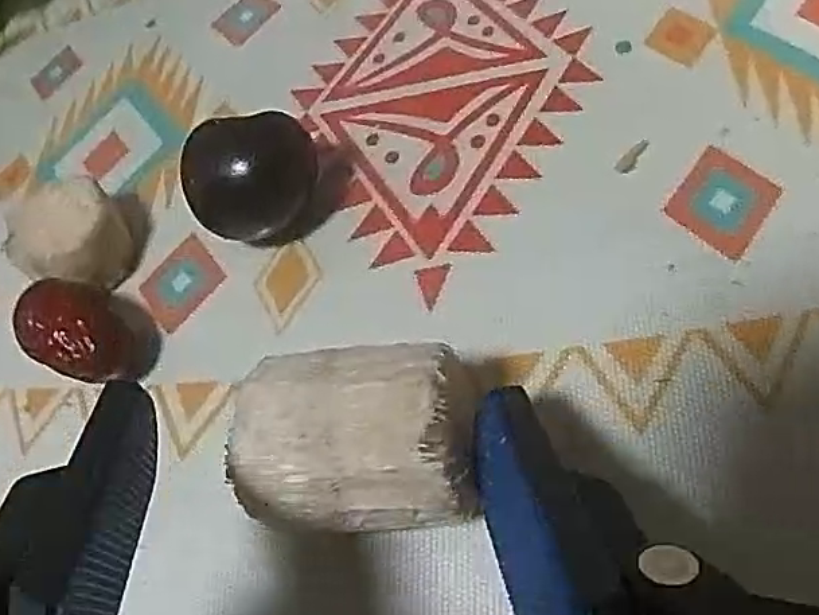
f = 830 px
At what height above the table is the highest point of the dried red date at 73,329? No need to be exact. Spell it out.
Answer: Two centimetres.
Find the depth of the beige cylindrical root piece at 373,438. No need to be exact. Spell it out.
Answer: Eleven centimetres.
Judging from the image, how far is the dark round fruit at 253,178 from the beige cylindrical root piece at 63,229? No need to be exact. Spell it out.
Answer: Five centimetres.
